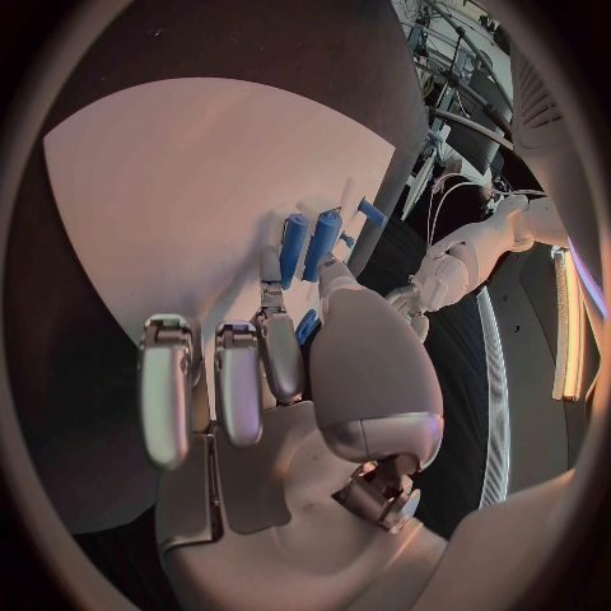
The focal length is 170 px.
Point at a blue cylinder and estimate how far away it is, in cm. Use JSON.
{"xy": [323, 241], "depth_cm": 15.0}
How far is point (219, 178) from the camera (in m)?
0.07
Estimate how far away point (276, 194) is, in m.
0.11
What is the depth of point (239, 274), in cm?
12.9
